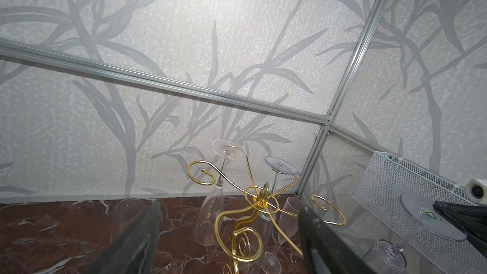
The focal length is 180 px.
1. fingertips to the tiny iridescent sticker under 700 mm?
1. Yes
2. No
1
